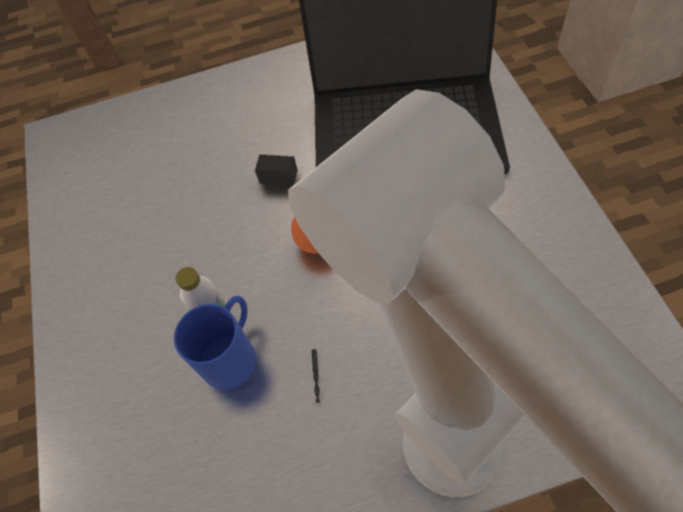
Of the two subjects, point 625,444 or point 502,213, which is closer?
point 625,444

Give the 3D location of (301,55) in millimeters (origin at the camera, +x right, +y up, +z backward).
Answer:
(-81, 408, -1188)

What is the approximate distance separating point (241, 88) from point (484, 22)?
0.477m

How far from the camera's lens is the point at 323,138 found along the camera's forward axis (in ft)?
3.470

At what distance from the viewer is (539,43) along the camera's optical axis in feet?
7.383

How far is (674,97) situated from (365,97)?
1504 millimetres

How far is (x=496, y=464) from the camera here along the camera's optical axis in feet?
2.407

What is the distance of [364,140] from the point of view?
14.71 inches

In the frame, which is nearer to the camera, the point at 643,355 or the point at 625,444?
the point at 625,444

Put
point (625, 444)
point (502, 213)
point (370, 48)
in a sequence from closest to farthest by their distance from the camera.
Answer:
point (625, 444) → point (502, 213) → point (370, 48)

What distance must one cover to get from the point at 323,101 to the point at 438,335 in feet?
2.443

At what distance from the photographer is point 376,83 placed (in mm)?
1096

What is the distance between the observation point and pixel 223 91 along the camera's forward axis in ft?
3.806

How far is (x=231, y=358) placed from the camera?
782 millimetres

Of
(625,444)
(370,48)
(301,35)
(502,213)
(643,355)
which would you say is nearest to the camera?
(625,444)

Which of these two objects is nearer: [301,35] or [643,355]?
[643,355]

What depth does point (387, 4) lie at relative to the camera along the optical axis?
984 mm

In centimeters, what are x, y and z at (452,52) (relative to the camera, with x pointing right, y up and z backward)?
(20.1, 36.7, -105.2)

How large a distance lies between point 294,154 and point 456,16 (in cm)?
36.6

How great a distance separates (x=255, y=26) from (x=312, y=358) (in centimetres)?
199.5

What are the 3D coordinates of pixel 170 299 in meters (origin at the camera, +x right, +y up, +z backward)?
(-0.276, -0.069, -0.939)

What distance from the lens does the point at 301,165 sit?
1.048 meters

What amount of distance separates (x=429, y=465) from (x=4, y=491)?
1.411 metres
